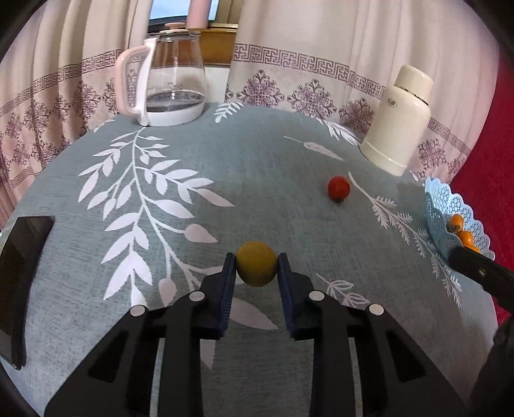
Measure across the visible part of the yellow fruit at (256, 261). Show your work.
Actual span: about 2.8 cm
Endpoints: (256, 241), (256, 287)
Span in the image = 287 - 241 = 46 px
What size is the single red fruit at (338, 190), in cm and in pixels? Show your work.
Actual span: about 3.4 cm
Endpoints: (338, 175), (338, 203)
Span in the image = 203 - 175 = 28 px
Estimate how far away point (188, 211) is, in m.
0.177
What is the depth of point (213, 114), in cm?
37.6
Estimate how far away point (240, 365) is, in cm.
9.3
